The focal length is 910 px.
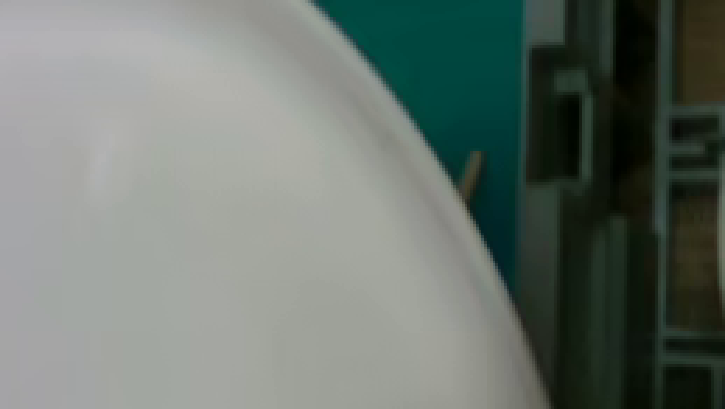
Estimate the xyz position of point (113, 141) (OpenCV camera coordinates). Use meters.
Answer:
(-0.037, -0.009, 0.145)

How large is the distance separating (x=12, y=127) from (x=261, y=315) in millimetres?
53

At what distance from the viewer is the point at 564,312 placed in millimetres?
183

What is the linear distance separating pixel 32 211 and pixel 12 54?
0.024 metres

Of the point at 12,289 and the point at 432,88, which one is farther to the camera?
the point at 432,88

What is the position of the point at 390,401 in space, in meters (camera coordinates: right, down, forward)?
(0.004, 0.026, 0.119)

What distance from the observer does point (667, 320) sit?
249 millimetres

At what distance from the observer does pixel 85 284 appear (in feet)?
0.489

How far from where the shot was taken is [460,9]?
311 mm

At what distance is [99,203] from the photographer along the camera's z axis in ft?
0.484

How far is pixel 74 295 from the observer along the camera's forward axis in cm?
15.0

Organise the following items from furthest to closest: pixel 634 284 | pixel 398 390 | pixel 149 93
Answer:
pixel 634 284
pixel 149 93
pixel 398 390

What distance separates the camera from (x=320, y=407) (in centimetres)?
12.7

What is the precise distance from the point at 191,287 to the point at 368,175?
1.44 inches

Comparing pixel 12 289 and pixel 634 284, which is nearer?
pixel 12 289

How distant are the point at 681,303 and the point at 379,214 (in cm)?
16.0

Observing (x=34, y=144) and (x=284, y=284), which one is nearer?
(x=284, y=284)

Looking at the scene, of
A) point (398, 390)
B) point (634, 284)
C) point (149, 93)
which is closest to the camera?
point (398, 390)

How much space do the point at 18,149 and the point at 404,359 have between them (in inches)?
2.95

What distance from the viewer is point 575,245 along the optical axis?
0.189 m

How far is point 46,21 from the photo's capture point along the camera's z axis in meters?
0.148

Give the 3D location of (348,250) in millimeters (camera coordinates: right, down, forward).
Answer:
(-1, 6, 122)

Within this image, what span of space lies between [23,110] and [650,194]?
6.71 inches
